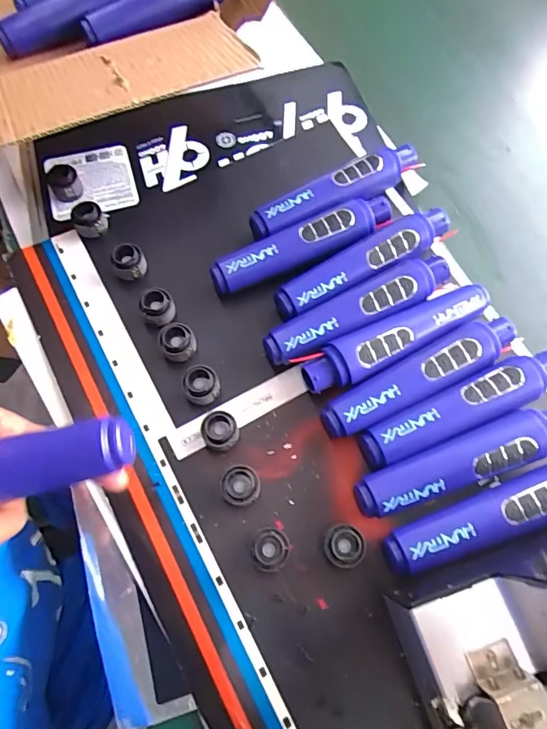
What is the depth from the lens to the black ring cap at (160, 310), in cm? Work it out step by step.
Edges: (157, 288), (157, 327)
Physical size across the line of sight ≈ 3.4 cm
Size in pixels = 327 - 288 = 39 px
Focal length ≈ 450 px
Distance from the camera = focal length · physical size / size in pixels = 450 · 3.4 / 39 = 39.2 cm
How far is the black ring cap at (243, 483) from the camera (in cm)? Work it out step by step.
Edges: (240, 464), (240, 507)
Physical size across the line of sight ≈ 3.2 cm
Size in pixels = 507 - 464 = 43 px
Distance from the camera = focal length · physical size / size in pixels = 450 · 3.2 / 43 = 33.5 cm
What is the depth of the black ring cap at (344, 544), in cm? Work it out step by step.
Edges: (344, 524), (344, 569)
Physical size across the line of sight ≈ 3.3 cm
Size in pixels = 569 - 524 = 45 px
Distance from the camera = focal length · physical size / size in pixels = 450 · 3.3 / 45 = 33.0 cm
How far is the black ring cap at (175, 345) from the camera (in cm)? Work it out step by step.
Edges: (177, 322), (177, 363)
Physical size across the line of sight ≈ 3.5 cm
Size in pixels = 363 - 322 = 41 px
Distance from the camera = focal length · physical size / size in pixels = 450 · 3.5 / 41 = 38.4 cm
